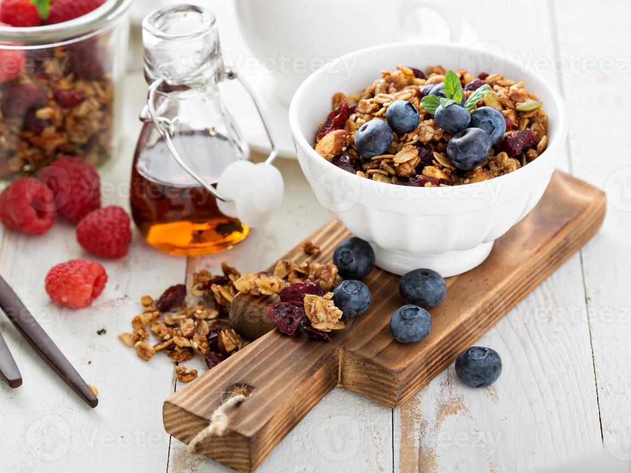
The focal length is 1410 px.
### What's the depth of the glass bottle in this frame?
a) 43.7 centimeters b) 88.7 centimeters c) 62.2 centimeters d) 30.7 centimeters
c

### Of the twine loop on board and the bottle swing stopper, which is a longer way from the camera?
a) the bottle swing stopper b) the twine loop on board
a

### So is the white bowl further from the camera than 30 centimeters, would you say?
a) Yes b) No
a

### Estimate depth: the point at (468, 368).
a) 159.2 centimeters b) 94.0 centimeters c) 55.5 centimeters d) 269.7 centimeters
c

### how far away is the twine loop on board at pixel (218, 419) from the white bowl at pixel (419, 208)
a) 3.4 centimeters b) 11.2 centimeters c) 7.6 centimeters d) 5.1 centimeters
b

